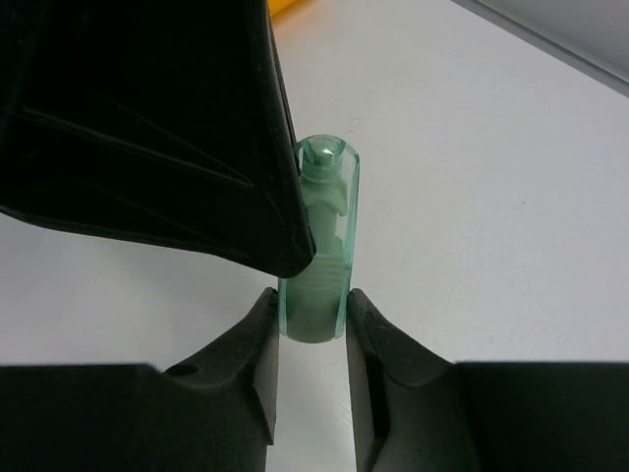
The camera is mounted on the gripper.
- camera range to the point at 429,14: 46.0 cm
- the point at 84,408–the point at 300,331 distance: 10.8 cm
- Euclidean the point at 453,194–the point at 429,14: 24.9 cm
- measured depth of the point at 453,194: 36.1 cm
- the point at 84,408 depth estimate: 3.2 cm
- sensor-to-point at 191,147 distance: 8.2 cm
- the point at 423,41 observed depth: 44.1 cm
